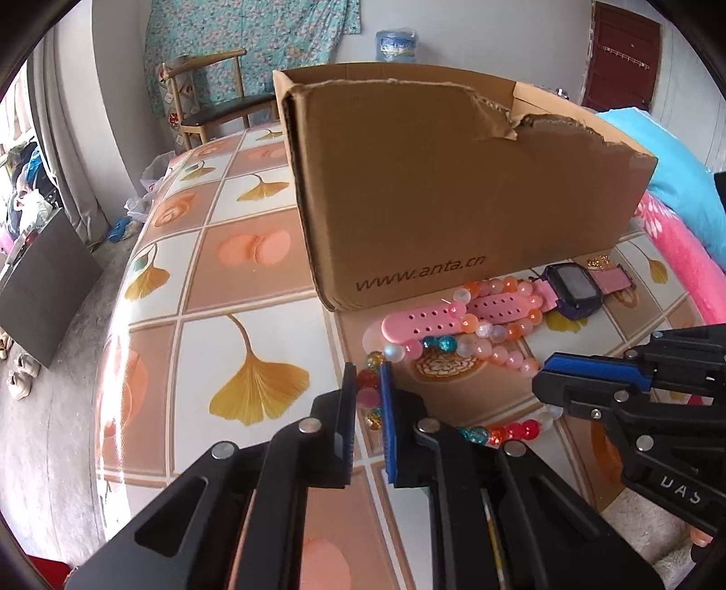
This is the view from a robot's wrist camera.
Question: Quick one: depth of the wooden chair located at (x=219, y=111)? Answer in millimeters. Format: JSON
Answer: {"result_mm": 833}

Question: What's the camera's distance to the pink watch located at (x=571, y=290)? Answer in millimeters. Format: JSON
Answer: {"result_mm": 139}

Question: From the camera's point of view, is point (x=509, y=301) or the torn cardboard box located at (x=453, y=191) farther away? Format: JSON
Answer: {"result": "point (x=509, y=301)"}

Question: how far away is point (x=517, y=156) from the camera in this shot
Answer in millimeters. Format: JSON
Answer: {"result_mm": 93}

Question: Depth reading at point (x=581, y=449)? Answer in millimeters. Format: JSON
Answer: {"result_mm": 95}

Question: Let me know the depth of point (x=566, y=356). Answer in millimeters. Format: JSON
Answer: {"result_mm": 100}

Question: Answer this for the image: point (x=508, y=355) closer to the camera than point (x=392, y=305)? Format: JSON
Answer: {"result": true}

